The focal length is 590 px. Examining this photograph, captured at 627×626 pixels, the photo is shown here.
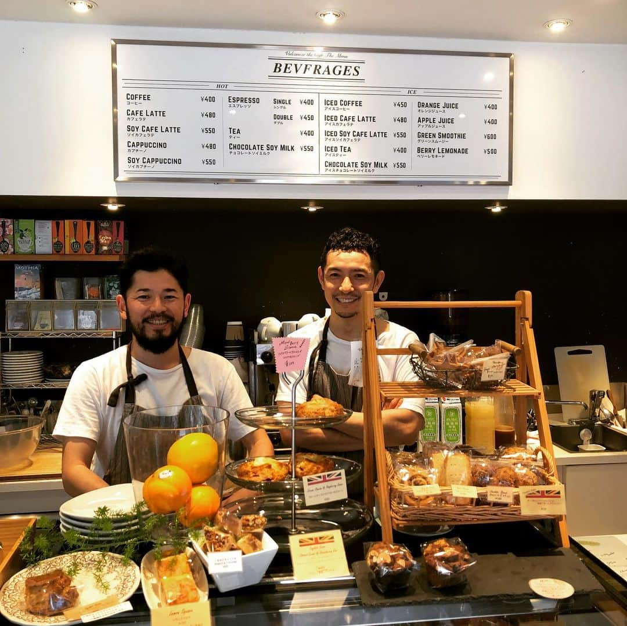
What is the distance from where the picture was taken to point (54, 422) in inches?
121

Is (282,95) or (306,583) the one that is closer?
(306,583)

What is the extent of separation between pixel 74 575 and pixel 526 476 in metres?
0.96

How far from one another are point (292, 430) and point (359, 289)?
835mm

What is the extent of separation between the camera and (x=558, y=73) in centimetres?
279

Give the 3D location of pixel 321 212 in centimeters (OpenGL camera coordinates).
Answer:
(5, 56, -328)

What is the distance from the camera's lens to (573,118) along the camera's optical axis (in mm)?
2807

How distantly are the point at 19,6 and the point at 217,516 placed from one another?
2.27m

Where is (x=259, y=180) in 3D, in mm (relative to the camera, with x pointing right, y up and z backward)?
(-245, 600, -2660)

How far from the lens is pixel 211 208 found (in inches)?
120

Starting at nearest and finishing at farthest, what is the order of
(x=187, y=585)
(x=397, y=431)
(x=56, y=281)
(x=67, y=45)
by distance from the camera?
(x=187, y=585) < (x=397, y=431) < (x=67, y=45) < (x=56, y=281)

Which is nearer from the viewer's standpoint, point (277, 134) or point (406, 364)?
point (406, 364)

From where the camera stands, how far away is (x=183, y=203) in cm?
288

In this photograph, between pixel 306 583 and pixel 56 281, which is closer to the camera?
pixel 306 583

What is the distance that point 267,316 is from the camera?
3.37 meters

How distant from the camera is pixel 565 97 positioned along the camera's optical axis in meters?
2.80

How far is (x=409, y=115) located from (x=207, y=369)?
1510 millimetres

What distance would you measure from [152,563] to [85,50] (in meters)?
2.26

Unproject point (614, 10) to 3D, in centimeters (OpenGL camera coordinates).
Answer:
(126, 127, -247)

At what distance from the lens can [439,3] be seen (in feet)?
7.82

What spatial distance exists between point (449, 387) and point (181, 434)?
62 cm

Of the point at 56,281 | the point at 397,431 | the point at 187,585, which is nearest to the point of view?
the point at 187,585

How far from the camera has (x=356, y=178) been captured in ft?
8.87
